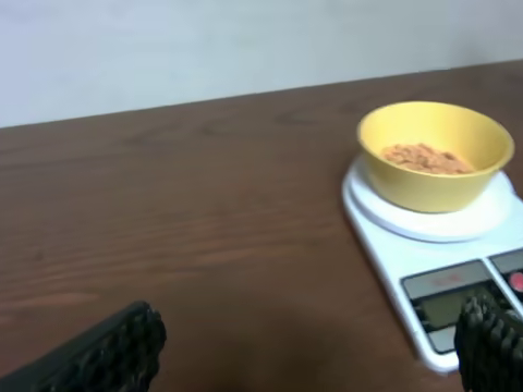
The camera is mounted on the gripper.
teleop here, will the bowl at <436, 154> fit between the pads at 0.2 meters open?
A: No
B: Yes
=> B
